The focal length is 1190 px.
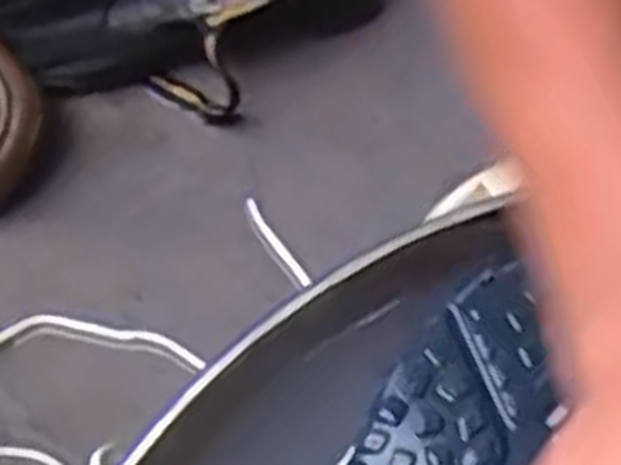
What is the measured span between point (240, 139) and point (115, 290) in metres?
0.12

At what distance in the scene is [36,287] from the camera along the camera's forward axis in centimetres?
66.0

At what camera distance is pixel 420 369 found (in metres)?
0.45

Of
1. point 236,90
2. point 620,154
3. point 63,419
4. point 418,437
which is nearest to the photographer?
point 620,154

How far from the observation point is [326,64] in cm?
73.5

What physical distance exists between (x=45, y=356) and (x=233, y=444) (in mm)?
207

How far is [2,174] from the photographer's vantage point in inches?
26.56

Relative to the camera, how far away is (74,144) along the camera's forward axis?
712 millimetres

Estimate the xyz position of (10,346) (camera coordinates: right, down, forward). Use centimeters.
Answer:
(-16.4, 6.2, 64.6)

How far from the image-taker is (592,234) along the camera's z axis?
0.34 m

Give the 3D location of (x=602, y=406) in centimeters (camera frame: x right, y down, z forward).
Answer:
(8.4, 5.0, 34.7)

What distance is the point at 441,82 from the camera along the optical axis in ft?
2.29

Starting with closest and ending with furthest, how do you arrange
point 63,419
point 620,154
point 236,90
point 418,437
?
1. point 620,154
2. point 418,437
3. point 63,419
4. point 236,90

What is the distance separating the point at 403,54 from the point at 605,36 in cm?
36.7

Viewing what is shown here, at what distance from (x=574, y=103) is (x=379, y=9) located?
1.338ft

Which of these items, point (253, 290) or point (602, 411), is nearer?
point (602, 411)

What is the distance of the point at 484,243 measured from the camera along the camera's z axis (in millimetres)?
505

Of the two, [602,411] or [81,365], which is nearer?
[602,411]

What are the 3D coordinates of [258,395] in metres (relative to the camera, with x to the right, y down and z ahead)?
(-0.021, 0.065, 0.473)

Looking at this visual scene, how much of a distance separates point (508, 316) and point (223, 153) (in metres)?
0.29

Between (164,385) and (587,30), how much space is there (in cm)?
34.9

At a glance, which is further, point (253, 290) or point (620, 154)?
point (253, 290)

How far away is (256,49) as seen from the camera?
2.300ft
